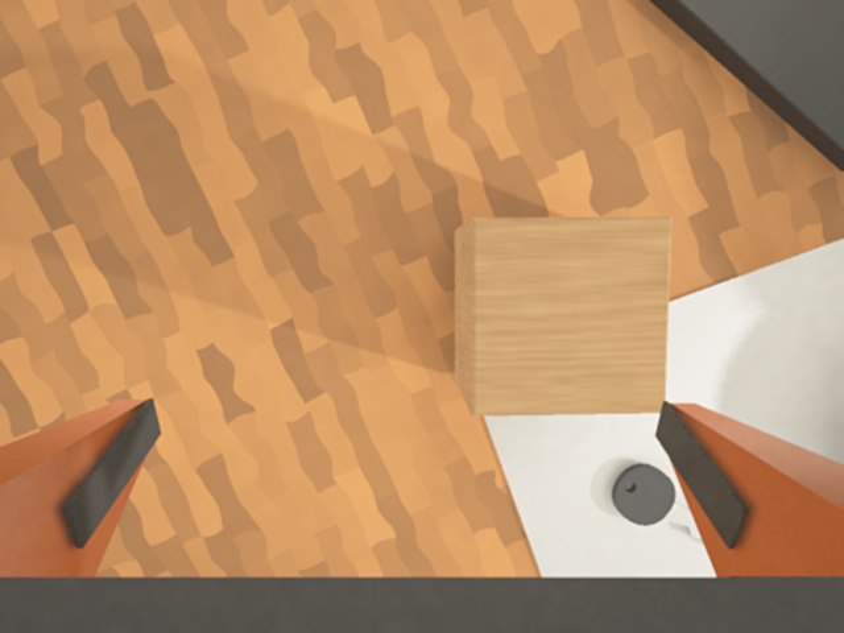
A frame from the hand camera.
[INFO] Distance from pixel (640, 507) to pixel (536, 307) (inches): 4
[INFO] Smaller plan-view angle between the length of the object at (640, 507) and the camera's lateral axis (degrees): 41
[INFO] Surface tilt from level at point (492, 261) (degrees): 0
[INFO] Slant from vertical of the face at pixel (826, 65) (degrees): 90
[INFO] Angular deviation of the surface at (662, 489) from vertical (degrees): 90
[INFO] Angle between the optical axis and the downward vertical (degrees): 5
